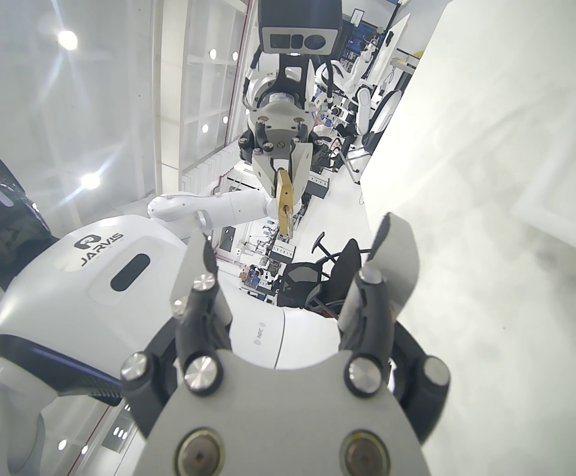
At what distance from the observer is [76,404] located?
332.5 centimetres

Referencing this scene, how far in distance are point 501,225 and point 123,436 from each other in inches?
244.05

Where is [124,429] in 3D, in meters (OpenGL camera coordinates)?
(-3.128, -3.808, -3.722)

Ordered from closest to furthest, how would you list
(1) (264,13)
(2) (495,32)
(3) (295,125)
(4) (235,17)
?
(1) (264,13), (3) (295,125), (2) (495,32), (4) (235,17)

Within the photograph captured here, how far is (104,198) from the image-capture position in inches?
128.17

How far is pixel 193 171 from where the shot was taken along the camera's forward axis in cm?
485.6

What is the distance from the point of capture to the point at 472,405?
0.199m

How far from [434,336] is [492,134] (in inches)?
11.67

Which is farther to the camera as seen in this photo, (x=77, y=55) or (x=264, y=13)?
(x=77, y=55)

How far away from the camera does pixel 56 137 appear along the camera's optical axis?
2354 mm

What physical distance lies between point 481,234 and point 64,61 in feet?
12.364

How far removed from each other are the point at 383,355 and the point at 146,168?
15.366ft

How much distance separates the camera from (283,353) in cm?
35.4

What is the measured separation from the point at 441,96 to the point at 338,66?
2.269 metres

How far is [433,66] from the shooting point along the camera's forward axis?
0.546 m

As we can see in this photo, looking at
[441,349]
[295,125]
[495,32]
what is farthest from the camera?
[495,32]

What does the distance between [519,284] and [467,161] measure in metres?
0.214

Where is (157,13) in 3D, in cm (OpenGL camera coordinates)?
(-184.9, 306.5, -277.4)

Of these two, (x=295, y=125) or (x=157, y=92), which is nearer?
(x=295, y=125)

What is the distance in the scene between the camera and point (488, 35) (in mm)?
348

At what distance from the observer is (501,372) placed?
186mm

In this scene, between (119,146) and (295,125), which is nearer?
(295,125)

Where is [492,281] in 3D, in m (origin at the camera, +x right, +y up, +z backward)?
(0.229, -0.057, -0.230)
